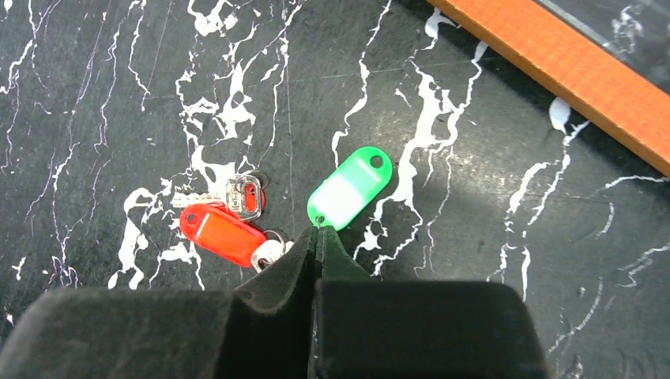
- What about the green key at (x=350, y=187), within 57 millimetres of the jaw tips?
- yes
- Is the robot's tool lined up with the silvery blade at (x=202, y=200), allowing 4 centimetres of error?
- no
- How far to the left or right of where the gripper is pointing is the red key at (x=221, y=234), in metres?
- 0.051 metres to the left
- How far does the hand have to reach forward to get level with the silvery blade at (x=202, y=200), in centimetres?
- approx. 3.5 centimetres
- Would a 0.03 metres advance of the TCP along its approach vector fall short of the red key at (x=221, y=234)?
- no
